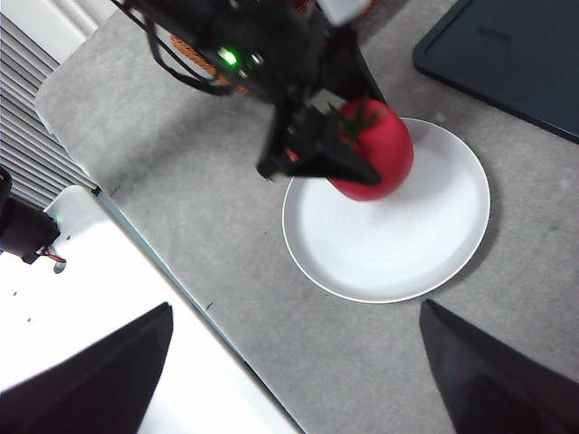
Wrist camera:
**Fingertips: closer than 4.2 in to the plate at pixel (408, 244)? Write 1 for yes and 0 for no.**
0

**Which direction and how far sideways to align the fingertips with the tomato at pixel (380, 153)?**
Maybe 2.5 in right.

**how much further does the gripper need to advance to be level with the tomato at pixel (380, 153)**
Approximately 8.1 in.

